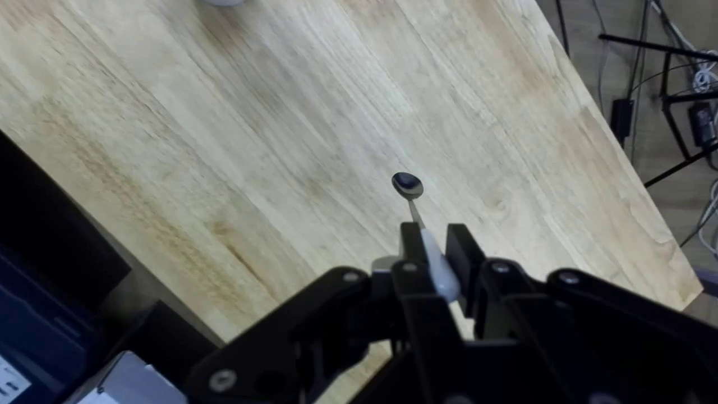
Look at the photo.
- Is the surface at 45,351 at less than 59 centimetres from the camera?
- No
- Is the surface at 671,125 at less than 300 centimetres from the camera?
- Yes
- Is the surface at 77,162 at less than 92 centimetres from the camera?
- Yes
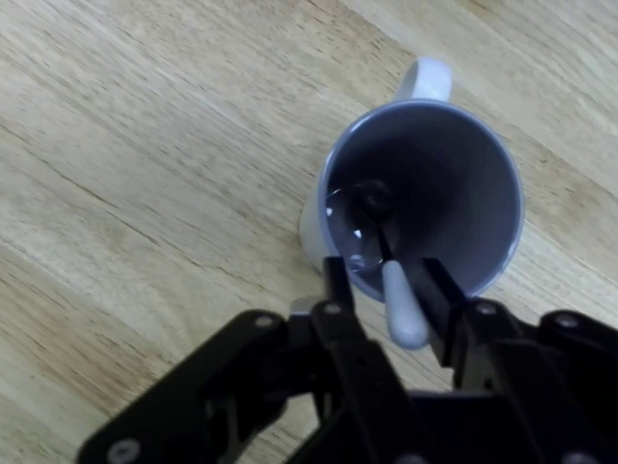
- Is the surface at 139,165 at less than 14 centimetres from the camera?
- No
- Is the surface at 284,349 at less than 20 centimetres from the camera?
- Yes
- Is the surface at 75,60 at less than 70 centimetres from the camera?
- Yes
